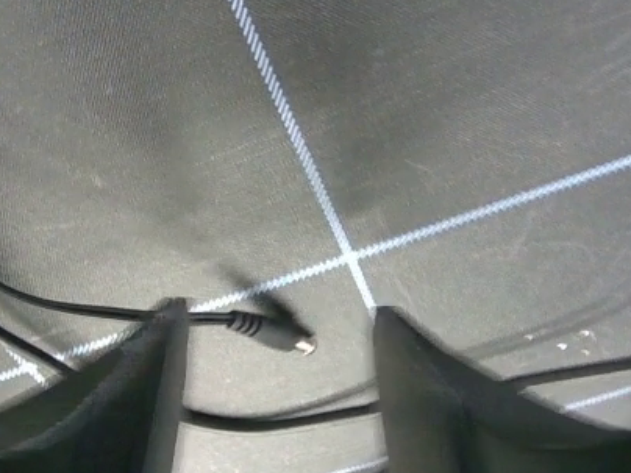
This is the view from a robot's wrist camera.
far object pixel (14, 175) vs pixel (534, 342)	pixel (534, 342)
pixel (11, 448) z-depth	6 centimeters
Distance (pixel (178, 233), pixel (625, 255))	13 centimeters
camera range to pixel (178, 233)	17 centimeters
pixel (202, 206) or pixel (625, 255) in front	pixel (202, 206)
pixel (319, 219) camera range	17 centimeters
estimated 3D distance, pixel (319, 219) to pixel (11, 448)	12 centimeters
